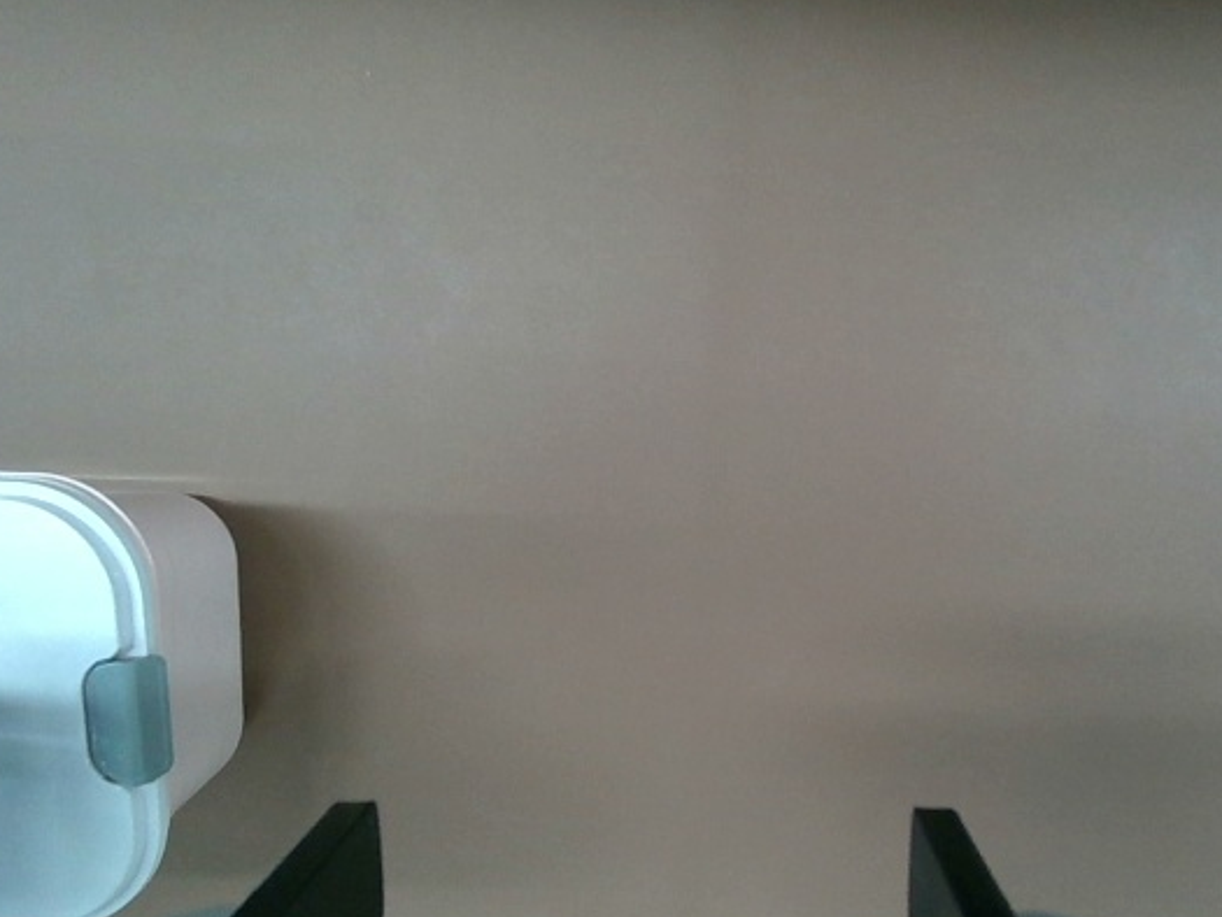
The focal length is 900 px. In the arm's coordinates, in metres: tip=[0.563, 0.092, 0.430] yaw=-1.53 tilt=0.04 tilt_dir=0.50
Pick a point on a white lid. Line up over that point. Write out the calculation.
White lid: pixel (66, 676)
Spot straight below the gripper: (705, 544)
Error right in the image ≈ -0.318 m
Error up in the image ≈ -0.044 m
Image right, in the arm's axes = (cos(yaw), sin(yaw)) = (cos(-1.53), sin(-1.53)) = (0.041, -0.999)
Image up, in the arm's axes = (-sin(yaw), cos(yaw)) = (0.999, 0.041)
Move = error right * image right + error up * image up = -0.318 * (0.041, -0.999) + (-0.044) * (0.999, 0.041) = (-0.057, 0.316) m
Goal = tip + move = (0.563, 0.092) + (-0.057, 0.316) = (0.506, 0.408) m
Length of the move = sqrt((-0.057)^2 + 0.316^2) = 0.321 m
Already lined up (within 0.02 m)? 0.321 >= 0.02, so no
